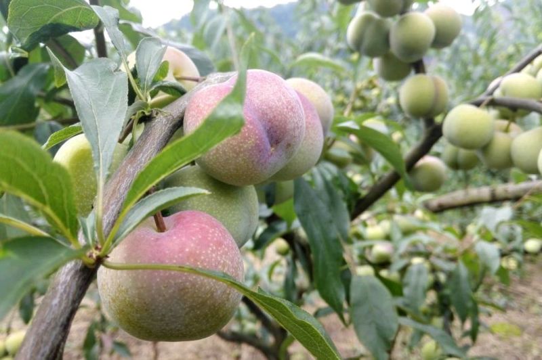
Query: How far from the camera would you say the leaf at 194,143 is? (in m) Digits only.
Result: 0.229
